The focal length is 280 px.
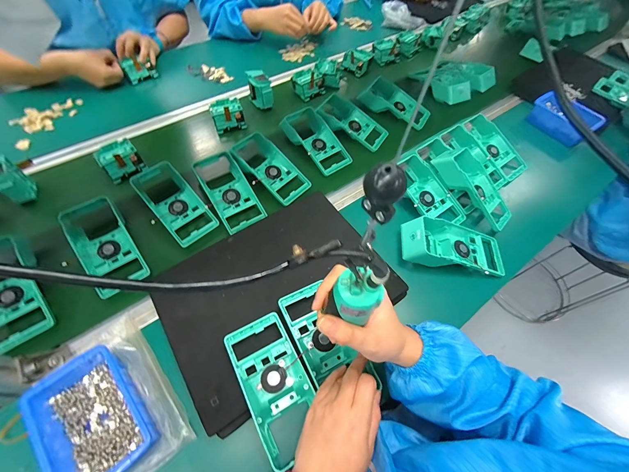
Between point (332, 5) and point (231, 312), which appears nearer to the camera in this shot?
point (231, 312)

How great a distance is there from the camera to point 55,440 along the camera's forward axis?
339mm

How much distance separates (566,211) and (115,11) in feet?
4.618

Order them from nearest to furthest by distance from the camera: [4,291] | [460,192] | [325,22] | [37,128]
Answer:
[4,291]
[460,192]
[37,128]
[325,22]

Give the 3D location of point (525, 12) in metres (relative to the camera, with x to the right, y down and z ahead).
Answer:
(0.817, -0.864, 1.087)

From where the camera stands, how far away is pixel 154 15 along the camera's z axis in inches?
33.49

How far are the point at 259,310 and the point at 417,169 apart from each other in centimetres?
43.0

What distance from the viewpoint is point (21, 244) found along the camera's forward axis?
1.505 feet

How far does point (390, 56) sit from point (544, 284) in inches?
49.36

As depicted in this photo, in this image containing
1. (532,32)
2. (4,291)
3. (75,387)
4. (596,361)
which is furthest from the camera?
(596,361)

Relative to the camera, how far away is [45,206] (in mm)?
569

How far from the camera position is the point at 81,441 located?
35.2cm

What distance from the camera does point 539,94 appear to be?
0.789 m

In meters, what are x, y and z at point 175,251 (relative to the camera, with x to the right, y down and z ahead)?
(-0.255, 0.029, 0.518)

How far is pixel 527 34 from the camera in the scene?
1045mm

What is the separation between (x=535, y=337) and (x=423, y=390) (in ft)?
5.996

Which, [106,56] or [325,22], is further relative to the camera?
[325,22]

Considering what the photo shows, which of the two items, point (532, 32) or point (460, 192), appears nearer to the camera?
point (460, 192)

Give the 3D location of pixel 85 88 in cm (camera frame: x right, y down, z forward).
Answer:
(-61.5, -39.6, 75.4)

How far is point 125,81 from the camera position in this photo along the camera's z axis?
30.08 inches

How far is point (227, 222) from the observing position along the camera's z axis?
0.533 meters

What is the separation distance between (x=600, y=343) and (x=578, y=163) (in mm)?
1346

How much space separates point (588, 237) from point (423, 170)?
64.0cm
